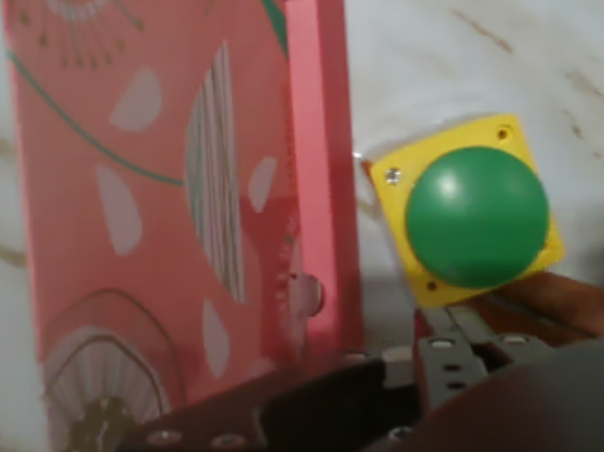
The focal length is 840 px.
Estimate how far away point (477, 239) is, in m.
0.352
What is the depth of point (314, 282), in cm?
40.7
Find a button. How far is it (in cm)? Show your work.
Position in the image: (475, 215)
Endpoints: (406, 217), (549, 217)
Size in pixels = 549 - 406 = 143 px
Physical size ~ 5.9 cm
Distance from the camera = focal length * physical size / size in pixels = 840 * 5.9 / 143 = 34.7 cm
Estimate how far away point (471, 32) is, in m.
0.432
